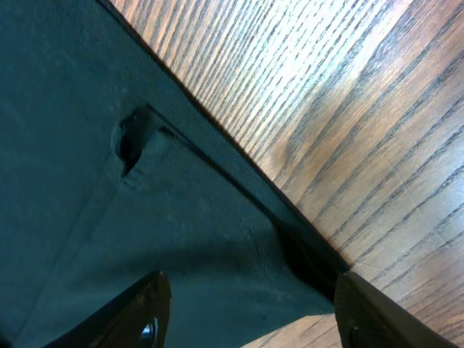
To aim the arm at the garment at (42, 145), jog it 6 inches to the left and 0 inches up.
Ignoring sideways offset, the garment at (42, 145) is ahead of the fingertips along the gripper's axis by 5 inches.
